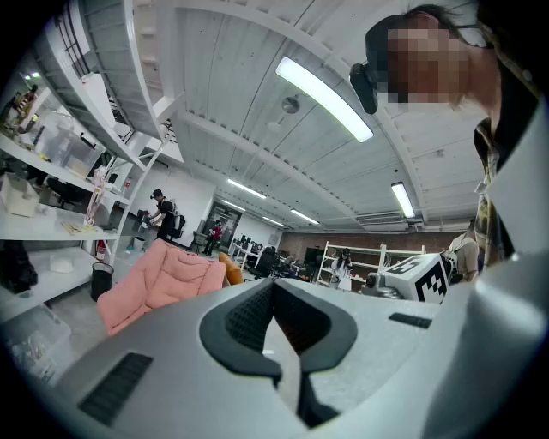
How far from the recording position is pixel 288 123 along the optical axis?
1757 mm

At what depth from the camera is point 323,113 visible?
54.99 inches

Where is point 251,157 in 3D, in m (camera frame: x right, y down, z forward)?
(-0.515, -1.429, 2.855)

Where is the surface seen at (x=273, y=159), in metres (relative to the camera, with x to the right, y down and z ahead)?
(-0.012, -1.240, 2.573)

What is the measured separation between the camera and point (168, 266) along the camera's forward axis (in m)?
0.823

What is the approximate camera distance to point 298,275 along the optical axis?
4.794m

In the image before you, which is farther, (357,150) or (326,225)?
(326,225)

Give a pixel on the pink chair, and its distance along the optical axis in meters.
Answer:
[159, 279], 0.733 meters

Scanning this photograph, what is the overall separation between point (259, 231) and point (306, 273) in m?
2.525

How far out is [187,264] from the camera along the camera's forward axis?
2.963 feet

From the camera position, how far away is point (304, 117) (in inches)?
61.01

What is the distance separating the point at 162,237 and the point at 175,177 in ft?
9.152

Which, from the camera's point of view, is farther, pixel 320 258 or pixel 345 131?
pixel 320 258

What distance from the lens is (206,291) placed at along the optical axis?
0.806m

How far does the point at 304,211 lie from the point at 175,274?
177.32 inches

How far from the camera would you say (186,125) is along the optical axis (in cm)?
215.3

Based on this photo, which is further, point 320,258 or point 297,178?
point 320,258

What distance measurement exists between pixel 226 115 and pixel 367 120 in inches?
85.96
